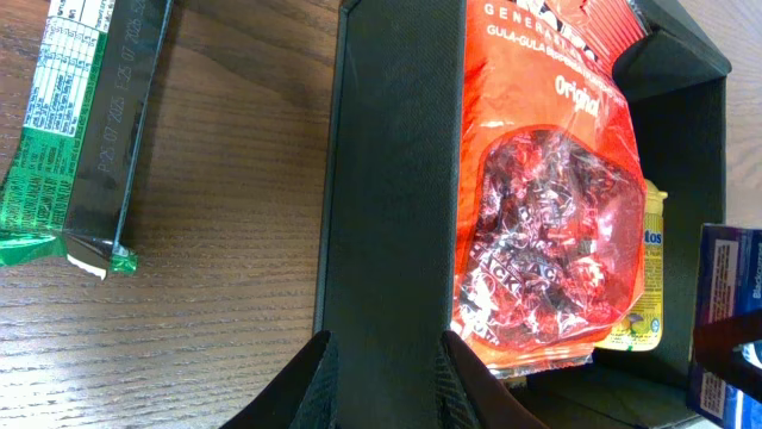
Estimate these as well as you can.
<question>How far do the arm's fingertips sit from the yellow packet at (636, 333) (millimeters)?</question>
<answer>around 165 millimeters</answer>
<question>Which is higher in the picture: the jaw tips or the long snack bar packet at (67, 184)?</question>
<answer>the long snack bar packet at (67, 184)</answer>
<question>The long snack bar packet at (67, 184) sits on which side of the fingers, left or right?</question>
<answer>left</answer>
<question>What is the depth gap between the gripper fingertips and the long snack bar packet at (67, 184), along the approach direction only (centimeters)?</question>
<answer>around 3.1 centimeters</answer>
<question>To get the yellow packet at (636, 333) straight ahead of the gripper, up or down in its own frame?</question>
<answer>down</answer>
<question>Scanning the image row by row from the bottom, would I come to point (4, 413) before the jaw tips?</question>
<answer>yes</answer>
